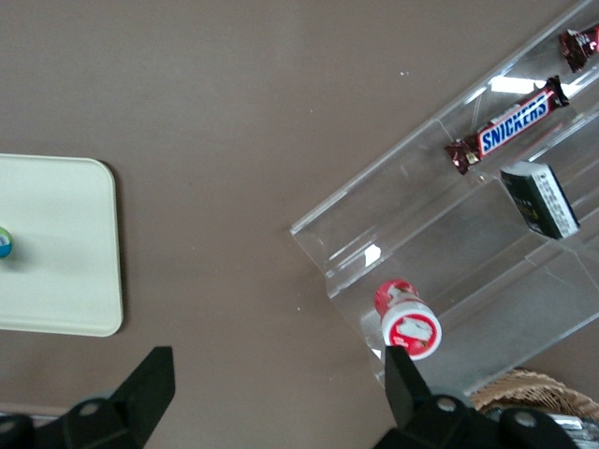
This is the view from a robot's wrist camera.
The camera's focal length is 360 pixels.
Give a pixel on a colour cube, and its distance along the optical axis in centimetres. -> Can't see any colour cube.
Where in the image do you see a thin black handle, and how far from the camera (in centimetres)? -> No thin black handle in view.
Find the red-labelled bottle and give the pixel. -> column 405, row 319
